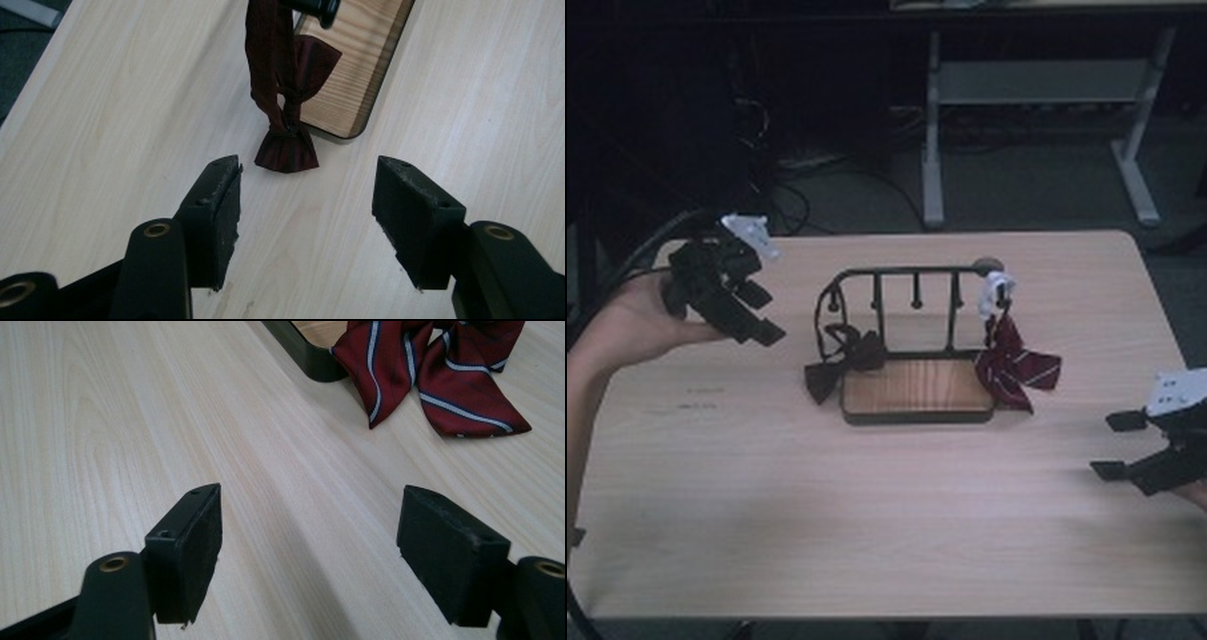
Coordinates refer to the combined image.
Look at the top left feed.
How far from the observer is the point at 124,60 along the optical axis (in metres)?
0.326

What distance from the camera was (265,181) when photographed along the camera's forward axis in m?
0.291

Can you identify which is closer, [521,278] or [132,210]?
[521,278]

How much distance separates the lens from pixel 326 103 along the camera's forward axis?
0.289 meters

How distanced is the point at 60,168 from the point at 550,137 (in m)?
0.501

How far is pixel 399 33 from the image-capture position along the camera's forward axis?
11.50 inches

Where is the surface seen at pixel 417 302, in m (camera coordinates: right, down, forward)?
(0.124, 0.131, 0.263)

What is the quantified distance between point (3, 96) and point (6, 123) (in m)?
1.231

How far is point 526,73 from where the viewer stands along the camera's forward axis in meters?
0.286

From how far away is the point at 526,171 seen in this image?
0.891 ft

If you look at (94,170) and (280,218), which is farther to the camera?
(94,170)

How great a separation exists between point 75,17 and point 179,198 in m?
0.256

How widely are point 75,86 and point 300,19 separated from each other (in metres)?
0.264

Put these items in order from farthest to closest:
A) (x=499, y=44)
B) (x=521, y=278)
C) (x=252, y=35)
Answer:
(x=499, y=44)
(x=252, y=35)
(x=521, y=278)

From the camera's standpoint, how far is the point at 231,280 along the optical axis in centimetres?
28.0

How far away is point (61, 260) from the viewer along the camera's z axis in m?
0.297

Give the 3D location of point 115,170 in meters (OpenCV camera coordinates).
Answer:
(-0.178, 0.012, 0.306)
